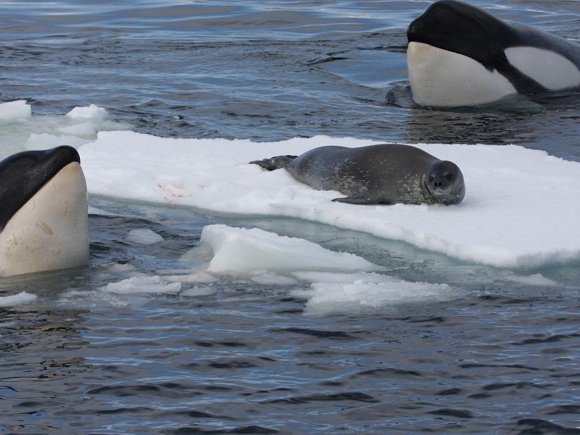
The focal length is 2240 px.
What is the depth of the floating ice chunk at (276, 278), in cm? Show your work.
Opposite edges: (250, 277), (296, 280)
True size ≈ 27.8 cm
Size in the image = √((296 − 250)² + (280 − 277)²) = 46 px
Depth = focal length × true size ÷ size in the image = 2240 × 27.8 ÷ 46 = 1353.7 cm
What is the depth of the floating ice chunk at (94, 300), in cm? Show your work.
Opposite edges: (59, 298), (130, 302)
True size ≈ 40.2 cm
Size in the image = √((130 − 59)² + (302 − 298)²) = 71 px
Depth = focal length × true size ÷ size in the image = 2240 × 40.2 ÷ 71 = 1268.3 cm
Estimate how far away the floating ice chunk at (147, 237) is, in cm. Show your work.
Opposite edges: (125, 237), (164, 240)
True size ≈ 26.3 cm
Size in the image = √((164 − 125)² + (240 − 237)²) = 39 px
Depth = focal length × true size ÷ size in the image = 2240 × 26.3 ÷ 39 = 1510.6 cm
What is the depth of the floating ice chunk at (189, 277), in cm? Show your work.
Opposite edges: (161, 277), (215, 276)
True size ≈ 32.0 cm
Size in the image = √((215 − 161)² + (277 − 276)²) = 54 px
Depth = focal length × true size ÷ size in the image = 2240 × 32.0 ÷ 54 = 1327.4 cm
